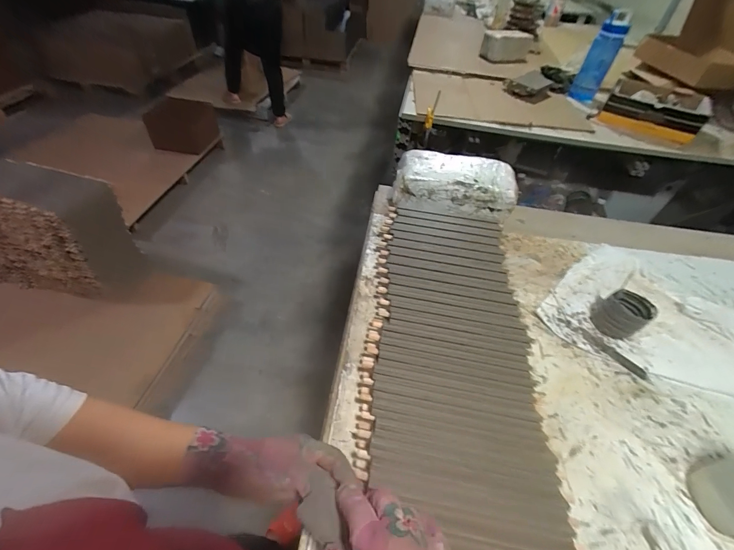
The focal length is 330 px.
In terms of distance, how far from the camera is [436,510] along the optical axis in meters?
0.317

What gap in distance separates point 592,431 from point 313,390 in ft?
3.572

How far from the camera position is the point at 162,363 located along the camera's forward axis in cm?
144.0

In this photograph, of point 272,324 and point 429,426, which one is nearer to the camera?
point 429,426

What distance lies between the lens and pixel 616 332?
1.727 ft

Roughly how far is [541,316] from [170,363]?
1496 millimetres

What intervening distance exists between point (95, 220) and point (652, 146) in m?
2.183

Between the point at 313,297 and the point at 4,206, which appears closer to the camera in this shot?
the point at 4,206

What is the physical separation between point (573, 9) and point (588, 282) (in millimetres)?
2262

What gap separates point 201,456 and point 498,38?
5.544ft

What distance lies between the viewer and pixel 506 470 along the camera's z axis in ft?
1.132

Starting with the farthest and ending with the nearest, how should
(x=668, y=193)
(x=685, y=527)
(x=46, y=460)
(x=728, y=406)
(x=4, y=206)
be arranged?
(x=668, y=193) > (x=4, y=206) > (x=728, y=406) > (x=685, y=527) > (x=46, y=460)

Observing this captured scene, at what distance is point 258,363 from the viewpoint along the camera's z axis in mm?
1445

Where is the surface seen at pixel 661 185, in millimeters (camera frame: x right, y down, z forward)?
(1294, -392, 1430)

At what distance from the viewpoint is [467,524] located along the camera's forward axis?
0.313 metres

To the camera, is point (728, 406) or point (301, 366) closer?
point (728, 406)

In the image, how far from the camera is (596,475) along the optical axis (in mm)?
402

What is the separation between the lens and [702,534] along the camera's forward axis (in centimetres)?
37.0

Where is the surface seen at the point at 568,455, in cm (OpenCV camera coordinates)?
(25.6, 23.0, 41.4)

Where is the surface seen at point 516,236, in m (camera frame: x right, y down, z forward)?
(0.317, -0.080, 0.688)

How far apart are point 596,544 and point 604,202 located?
1.502 meters

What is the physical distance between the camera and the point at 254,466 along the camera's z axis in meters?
0.309

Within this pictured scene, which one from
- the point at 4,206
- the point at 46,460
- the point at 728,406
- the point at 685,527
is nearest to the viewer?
the point at 46,460
